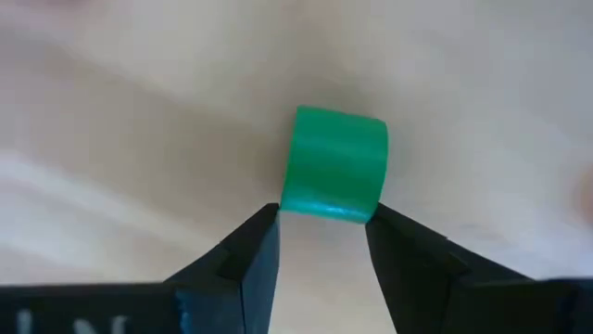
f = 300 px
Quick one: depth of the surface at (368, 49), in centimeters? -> 9.7 centimeters
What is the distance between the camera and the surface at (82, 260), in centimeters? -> 13.4 centimeters
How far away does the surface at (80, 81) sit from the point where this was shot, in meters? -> 0.104 meters
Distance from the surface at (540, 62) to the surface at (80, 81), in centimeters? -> 15.5 centimeters
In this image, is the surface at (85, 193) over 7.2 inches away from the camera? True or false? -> False
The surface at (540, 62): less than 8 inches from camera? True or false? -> True
